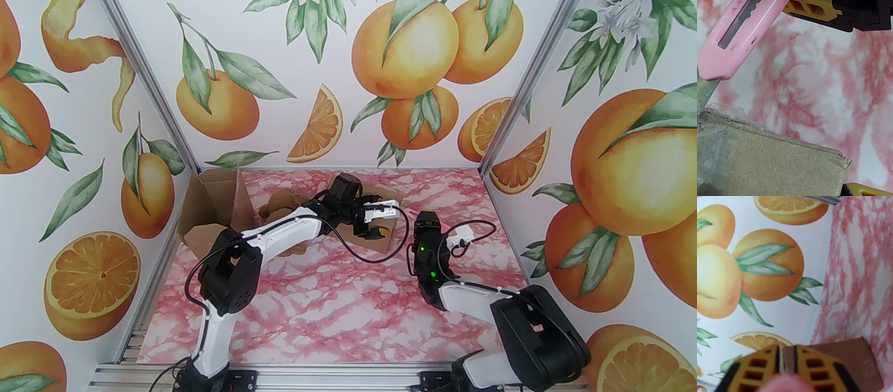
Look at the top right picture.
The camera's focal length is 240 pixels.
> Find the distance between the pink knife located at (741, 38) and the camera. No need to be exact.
10 cm
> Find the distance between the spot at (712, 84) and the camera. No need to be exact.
10 cm
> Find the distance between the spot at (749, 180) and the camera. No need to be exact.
9 cm
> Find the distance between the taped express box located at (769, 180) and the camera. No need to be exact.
9 cm
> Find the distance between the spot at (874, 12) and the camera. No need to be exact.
9 cm
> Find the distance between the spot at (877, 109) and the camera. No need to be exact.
25 cm
